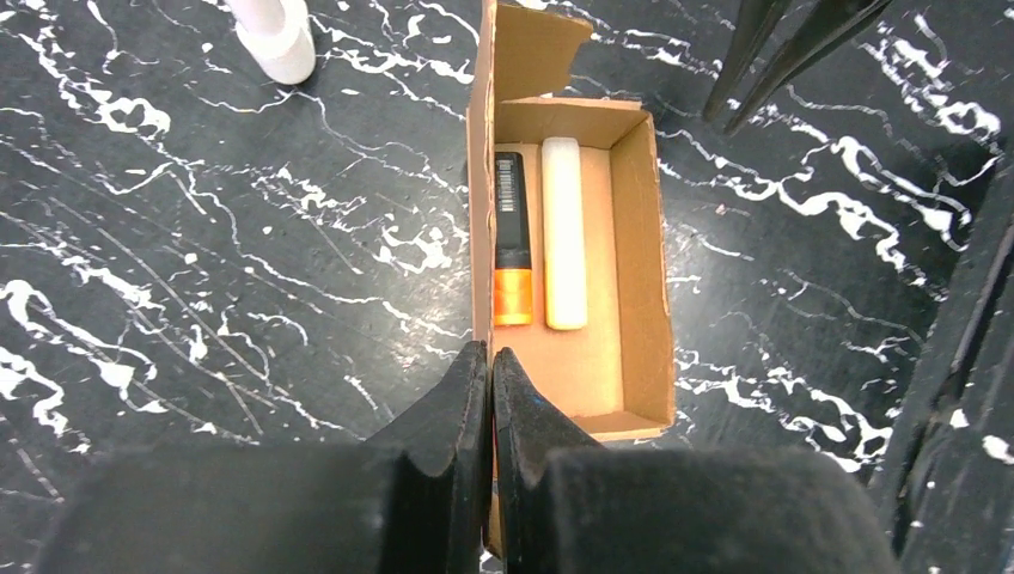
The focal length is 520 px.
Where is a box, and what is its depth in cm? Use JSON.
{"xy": [600, 367], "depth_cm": 31.9}
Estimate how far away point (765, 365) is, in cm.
33.0
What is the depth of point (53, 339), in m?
0.304
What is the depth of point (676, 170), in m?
0.339
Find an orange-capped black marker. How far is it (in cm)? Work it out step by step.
Position in the image: (512, 256)
Opposite edges: (512, 152), (512, 324)
Apparent size = 324 - 152 = 172 px
Real size ≈ 10.4 cm
Depth = focal length × real size / apparent size = 520 × 10.4 / 172 = 31.4 cm
